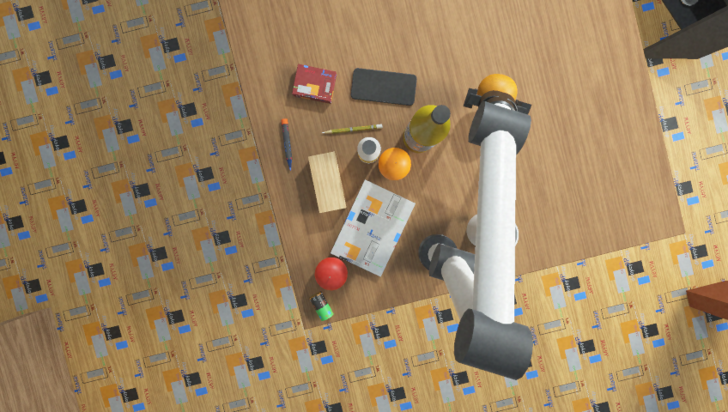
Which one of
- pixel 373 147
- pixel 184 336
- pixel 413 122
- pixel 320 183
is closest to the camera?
pixel 413 122

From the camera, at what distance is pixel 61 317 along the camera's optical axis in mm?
1938

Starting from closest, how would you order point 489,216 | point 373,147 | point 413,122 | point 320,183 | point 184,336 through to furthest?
point 489,216 → point 413,122 → point 373,147 → point 320,183 → point 184,336

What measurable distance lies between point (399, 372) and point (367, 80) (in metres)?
1.41

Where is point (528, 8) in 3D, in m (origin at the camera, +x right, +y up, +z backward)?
(0.387, 0.465, -1.014)

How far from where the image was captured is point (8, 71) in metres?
1.91

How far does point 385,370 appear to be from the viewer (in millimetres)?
1944

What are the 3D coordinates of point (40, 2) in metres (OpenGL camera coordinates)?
(-1.421, 0.896, -1.895)

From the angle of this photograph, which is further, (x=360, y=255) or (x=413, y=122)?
(x=360, y=255)

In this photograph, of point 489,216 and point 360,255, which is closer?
point 489,216

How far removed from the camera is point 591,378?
1944 millimetres

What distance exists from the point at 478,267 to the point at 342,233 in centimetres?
48.9

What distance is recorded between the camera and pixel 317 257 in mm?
1032

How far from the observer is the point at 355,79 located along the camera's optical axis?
1011 millimetres

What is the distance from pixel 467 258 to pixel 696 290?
168.4 centimetres

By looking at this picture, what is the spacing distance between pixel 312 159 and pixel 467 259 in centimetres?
40.8

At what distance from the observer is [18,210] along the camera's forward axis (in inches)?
75.73

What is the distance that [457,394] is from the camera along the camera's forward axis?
1947 mm

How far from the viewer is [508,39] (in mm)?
1016

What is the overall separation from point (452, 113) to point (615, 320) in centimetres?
148.8

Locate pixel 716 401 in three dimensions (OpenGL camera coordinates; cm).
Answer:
(159.1, -88.2, -194.7)

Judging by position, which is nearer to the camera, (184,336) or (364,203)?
(364,203)

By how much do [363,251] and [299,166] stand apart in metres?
0.26
